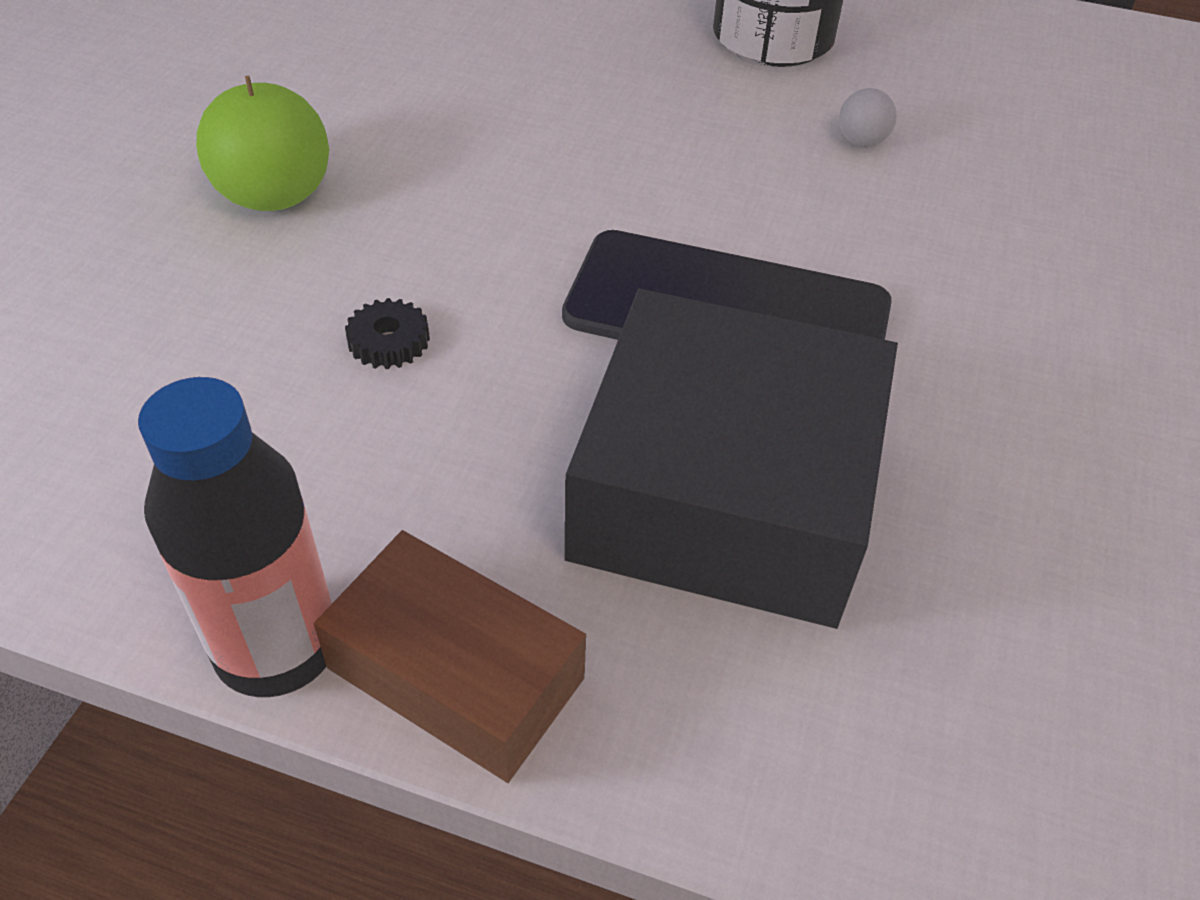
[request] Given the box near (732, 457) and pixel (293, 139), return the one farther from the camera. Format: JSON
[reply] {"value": "pixel (293, 139)"}
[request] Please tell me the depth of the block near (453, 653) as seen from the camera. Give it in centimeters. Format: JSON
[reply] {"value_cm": 38.5}
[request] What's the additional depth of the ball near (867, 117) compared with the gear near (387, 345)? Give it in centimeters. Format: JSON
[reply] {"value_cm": 11.2}
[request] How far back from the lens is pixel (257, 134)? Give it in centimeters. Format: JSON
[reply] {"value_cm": 54.8}
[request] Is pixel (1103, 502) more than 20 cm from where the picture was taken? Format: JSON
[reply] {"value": true}
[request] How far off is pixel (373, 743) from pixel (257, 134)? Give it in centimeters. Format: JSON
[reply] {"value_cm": 31.6}
